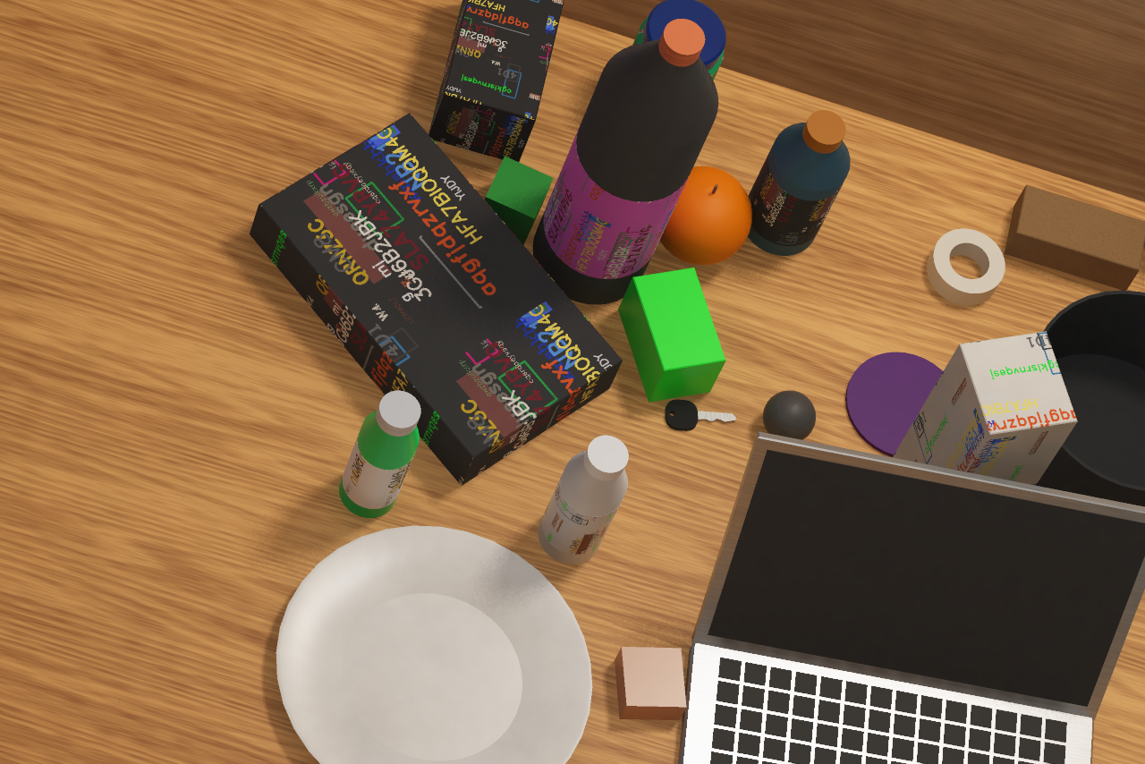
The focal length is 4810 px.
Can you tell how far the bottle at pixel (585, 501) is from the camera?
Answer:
About 3.44 metres
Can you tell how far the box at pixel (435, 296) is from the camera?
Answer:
About 3.55 metres
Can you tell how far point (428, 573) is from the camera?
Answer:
About 3.48 metres
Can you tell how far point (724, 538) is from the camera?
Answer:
About 3.45 metres
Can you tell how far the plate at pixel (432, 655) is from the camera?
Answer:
About 3.45 metres
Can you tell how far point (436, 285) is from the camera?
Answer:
About 3.55 metres
